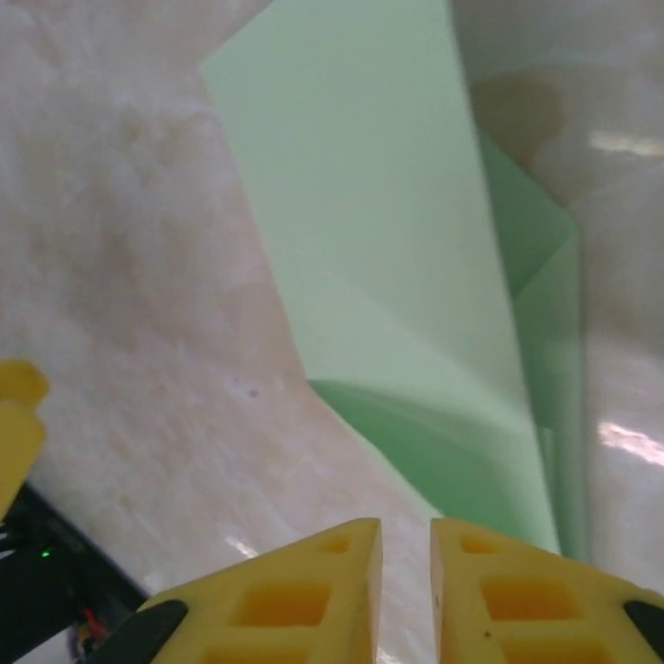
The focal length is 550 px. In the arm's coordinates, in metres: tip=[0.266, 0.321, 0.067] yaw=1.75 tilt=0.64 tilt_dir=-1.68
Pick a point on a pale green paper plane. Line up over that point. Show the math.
Pale green paper plane: at (426, 263)
Where the gripper would land: (532, 431)
Offset right in the image ~ -0.032 m
Offset up in the image ~ 0.039 m
Image right, in the arm's axes = (cos(yaw), sin(yaw)) = (cos(1.75), sin(1.75)) = (-0.178, 0.984)
Image up, in the arm's axes = (-sin(yaw), cos(yaw)) = (-0.984, -0.178)
Move = offset right * image right + offset up * image up = -0.032 * (-0.178, 0.984) + 0.039 * (-0.984, -0.178) = (-0.033, -0.038) m
Target = tip + move = (0.266, 0.321) + (-0.033, -0.038) = (0.233, 0.283) m
Distance to move = sqrt((-0.033)**2 + (-0.038)**2) = 0.050 m
Lined up to begin with (within 0.02 m)? 0.050 >= 0.02, so no
